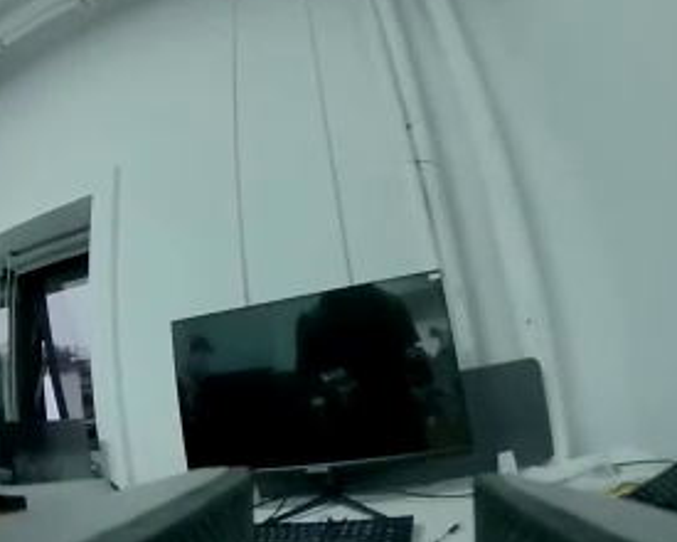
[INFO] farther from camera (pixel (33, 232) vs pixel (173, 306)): Pixel (33, 232).
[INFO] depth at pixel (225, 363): 785 mm.
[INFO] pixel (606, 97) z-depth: 700 mm.
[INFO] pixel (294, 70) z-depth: 1197 mm.
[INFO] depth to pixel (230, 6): 1328 mm.
